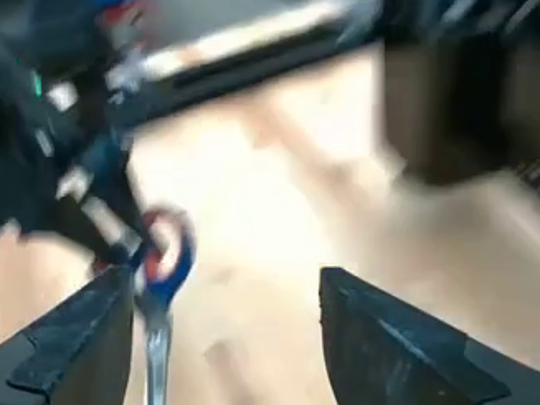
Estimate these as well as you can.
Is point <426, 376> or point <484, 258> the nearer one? point <426, 376>
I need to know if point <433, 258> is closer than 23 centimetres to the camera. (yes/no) no
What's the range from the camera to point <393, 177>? about 52.1 centimetres
